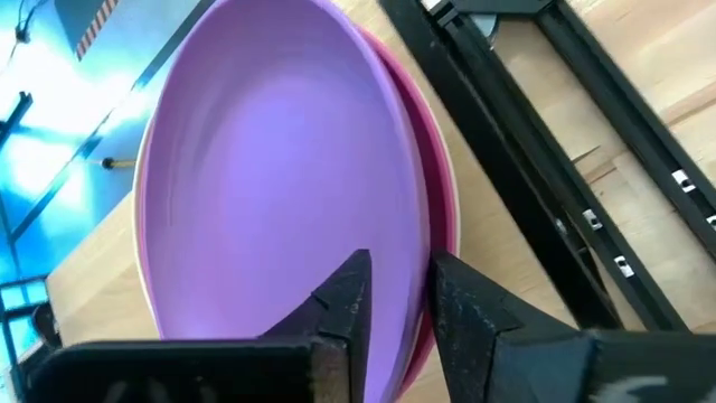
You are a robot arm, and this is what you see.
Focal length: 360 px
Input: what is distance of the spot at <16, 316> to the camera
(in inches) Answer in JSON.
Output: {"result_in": 86.4}
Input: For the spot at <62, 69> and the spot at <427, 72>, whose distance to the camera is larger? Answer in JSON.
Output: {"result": "spot at <62, 69>"}
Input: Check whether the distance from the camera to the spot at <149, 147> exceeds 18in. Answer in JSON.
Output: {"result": false}
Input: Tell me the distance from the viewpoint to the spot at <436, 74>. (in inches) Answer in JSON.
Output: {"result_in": 5.4}
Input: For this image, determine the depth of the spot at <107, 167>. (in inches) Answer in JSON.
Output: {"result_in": 80.9}
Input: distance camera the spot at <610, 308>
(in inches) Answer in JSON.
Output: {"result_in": 4.5}
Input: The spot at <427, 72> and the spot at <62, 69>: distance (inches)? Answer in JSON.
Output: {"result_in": 116.2}
